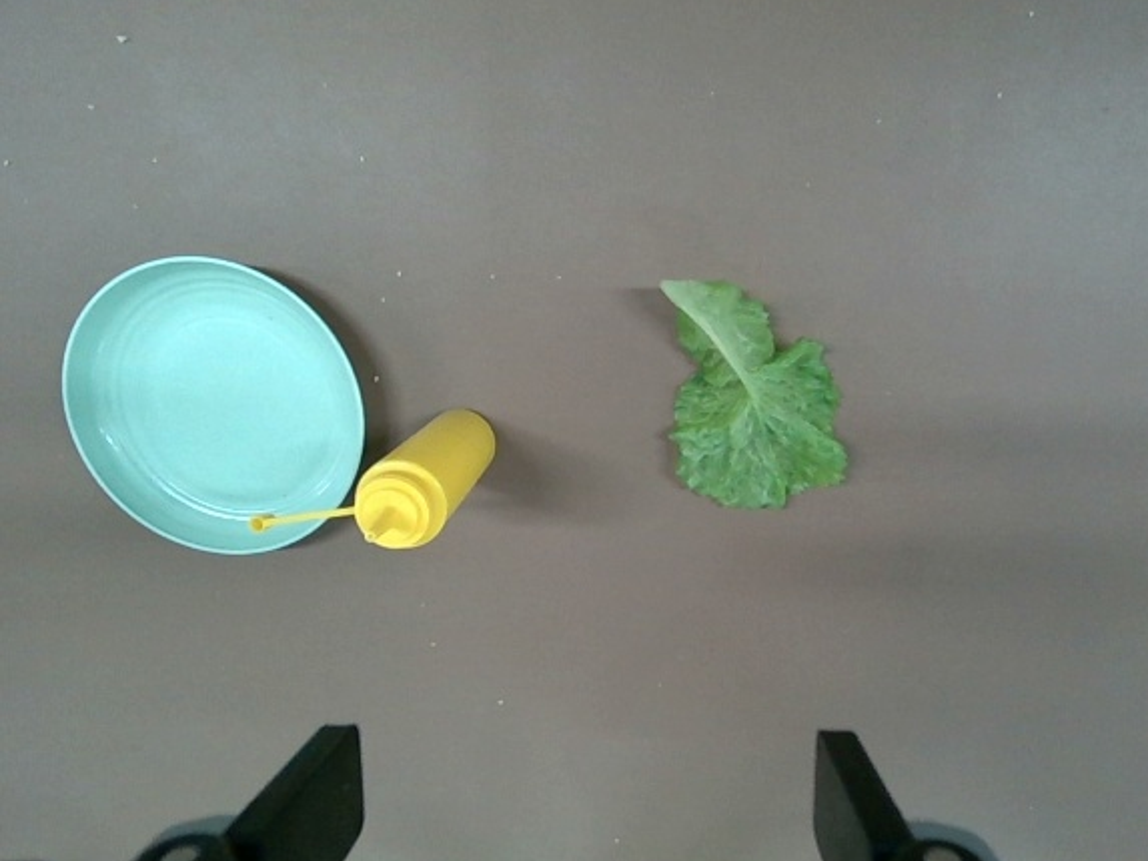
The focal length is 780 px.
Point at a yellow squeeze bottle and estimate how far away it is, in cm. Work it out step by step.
Position in the image: (411, 491)
Endpoints: (395, 449), (456, 510)
Span in the image = sqrt((456 - 395)**2 + (510 - 449)**2) = 86 px
Actual span ~ 4.5 cm
Distance from the camera = focal length * actual span / span in the image = 780 * 4.5 / 86 = 40.8 cm
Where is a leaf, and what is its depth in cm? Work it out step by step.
Position in the image: (754, 441)
Endpoints: (750, 298), (761, 506)
Span in the image = sqrt((761 - 750)**2 + (506 - 298)**2) = 208 px
Actual span ~ 14.0 cm
Distance from the camera = focal length * actual span / span in the image = 780 * 14.0 / 208 = 52.5 cm
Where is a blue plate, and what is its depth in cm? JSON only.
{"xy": [211, 393], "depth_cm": 52.2}
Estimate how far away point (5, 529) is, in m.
0.558
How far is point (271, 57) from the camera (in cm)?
46.8
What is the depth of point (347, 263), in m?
0.500
